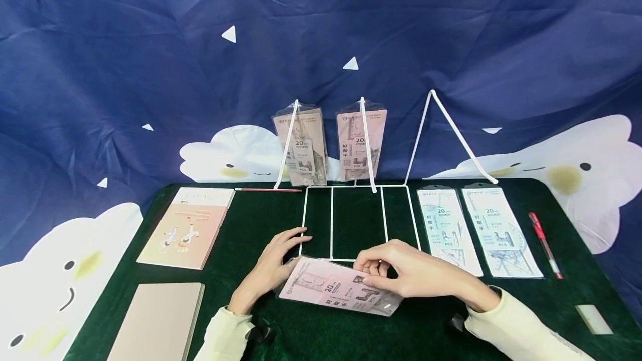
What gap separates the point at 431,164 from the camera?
534 millimetres

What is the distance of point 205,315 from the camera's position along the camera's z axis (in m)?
0.489

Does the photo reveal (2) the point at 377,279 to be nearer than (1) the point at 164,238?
Yes

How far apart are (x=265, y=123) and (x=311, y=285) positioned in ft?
1.094

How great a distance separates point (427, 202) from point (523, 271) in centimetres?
21.9

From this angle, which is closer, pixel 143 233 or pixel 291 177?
pixel 291 177

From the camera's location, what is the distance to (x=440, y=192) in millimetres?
585

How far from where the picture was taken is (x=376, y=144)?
465mm

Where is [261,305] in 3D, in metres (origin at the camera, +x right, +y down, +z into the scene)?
(-0.108, 0.282, 0.482)

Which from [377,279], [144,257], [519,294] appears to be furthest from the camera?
[144,257]

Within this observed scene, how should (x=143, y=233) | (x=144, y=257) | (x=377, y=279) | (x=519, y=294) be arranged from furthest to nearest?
(x=143, y=233)
(x=144, y=257)
(x=519, y=294)
(x=377, y=279)

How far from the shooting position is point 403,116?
17.83 inches

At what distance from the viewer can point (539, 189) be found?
1.835ft

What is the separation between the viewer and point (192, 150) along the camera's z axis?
1.814ft

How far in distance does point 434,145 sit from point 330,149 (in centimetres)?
21.1

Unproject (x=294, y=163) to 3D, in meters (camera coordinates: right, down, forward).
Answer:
(-0.046, -0.040, 0.521)

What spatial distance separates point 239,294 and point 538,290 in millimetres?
547

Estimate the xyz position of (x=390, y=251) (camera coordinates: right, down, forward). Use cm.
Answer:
(11.0, 11.6, 35.0)

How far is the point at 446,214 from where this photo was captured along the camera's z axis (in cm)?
54.1

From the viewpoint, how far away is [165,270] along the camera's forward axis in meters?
0.560

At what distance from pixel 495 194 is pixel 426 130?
0.885ft

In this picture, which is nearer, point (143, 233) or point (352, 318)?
point (352, 318)

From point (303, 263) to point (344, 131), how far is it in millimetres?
265
